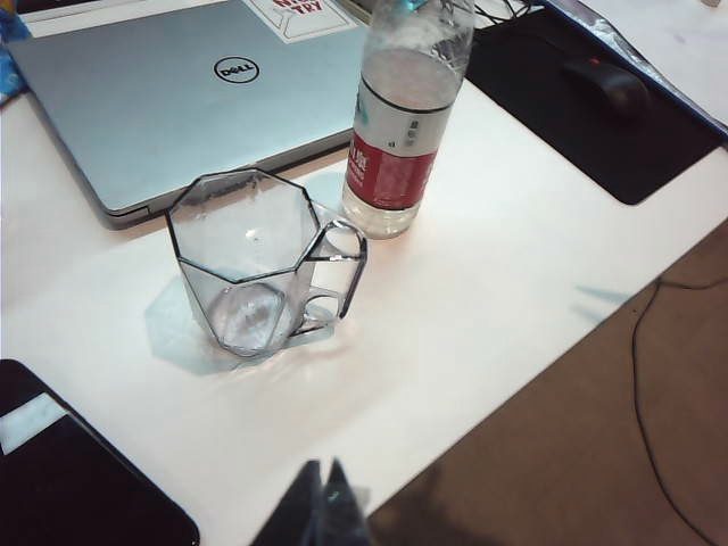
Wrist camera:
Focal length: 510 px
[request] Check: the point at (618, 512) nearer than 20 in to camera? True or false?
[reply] false
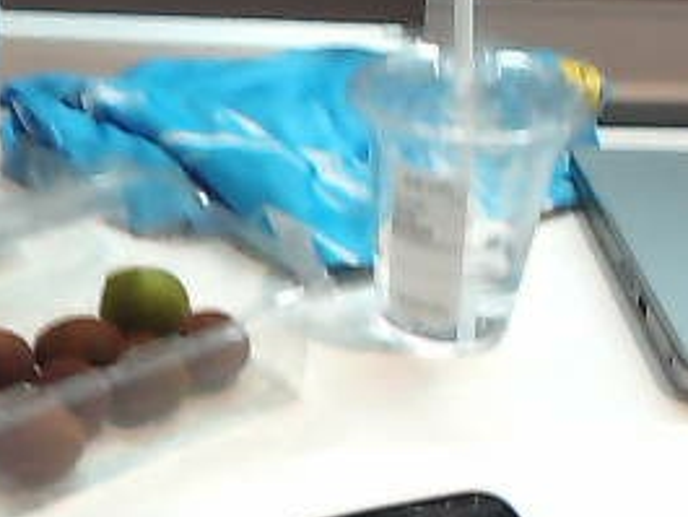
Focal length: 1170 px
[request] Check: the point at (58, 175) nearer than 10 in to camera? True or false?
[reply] false
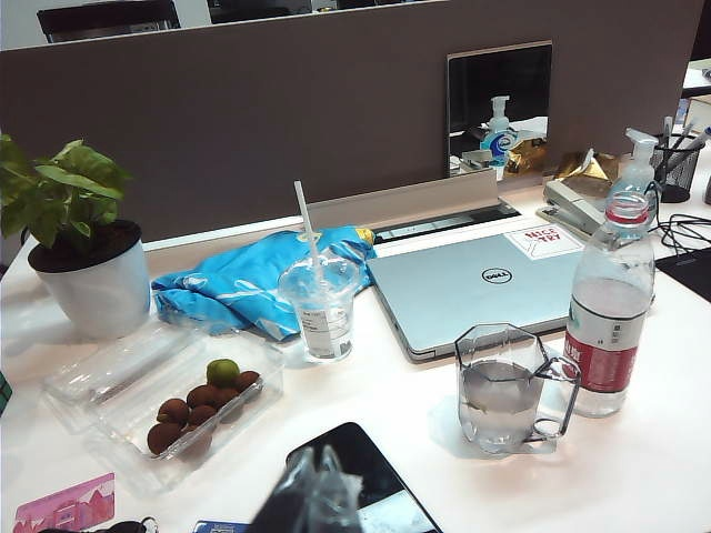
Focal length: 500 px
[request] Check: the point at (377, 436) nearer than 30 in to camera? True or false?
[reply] true
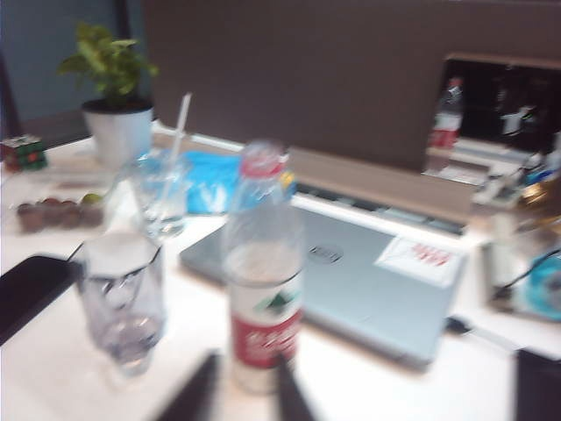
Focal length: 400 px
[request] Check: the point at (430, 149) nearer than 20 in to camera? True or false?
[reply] false
